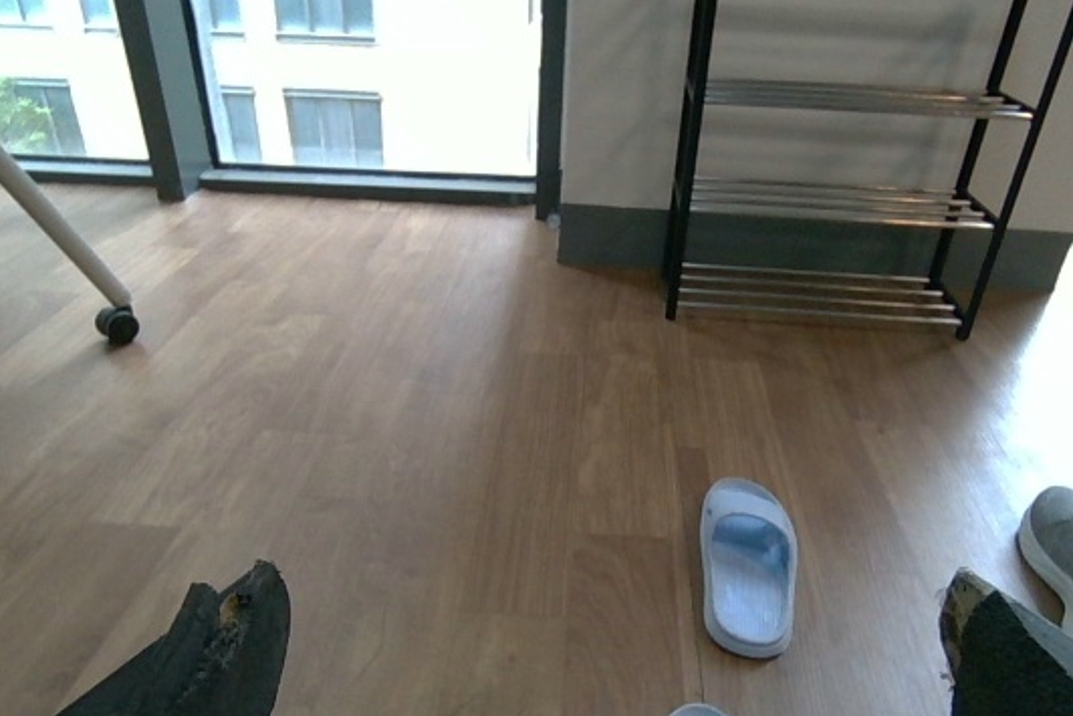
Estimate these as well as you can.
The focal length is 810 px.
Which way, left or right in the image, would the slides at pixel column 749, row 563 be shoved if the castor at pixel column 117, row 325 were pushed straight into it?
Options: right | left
right
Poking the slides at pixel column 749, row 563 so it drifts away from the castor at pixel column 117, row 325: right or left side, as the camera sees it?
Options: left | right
left
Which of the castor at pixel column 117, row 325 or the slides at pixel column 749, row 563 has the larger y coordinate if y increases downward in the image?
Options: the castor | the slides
the slides
